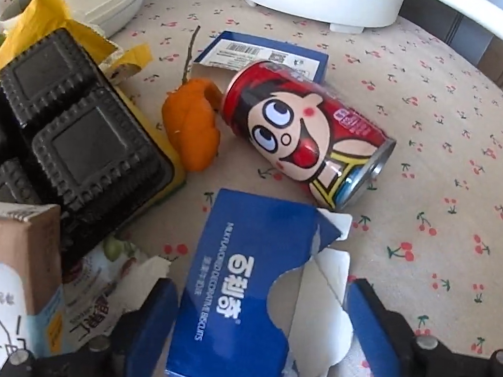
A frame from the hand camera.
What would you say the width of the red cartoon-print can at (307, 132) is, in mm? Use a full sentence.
The red cartoon-print can at (307, 132) measures 47 millimetres across.
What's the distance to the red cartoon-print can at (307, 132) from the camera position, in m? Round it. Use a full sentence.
Along the camera's viewing axis, the red cartoon-print can at (307, 132) is 0.13 metres out.
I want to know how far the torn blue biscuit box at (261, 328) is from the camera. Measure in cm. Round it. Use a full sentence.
The torn blue biscuit box at (261, 328) appears at a camera distance of 11 centimetres.
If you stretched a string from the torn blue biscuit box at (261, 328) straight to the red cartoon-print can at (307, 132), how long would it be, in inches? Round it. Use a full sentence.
The segment joining the torn blue biscuit box at (261, 328) and the red cartoon-print can at (307, 132) has a length of 3 inches.
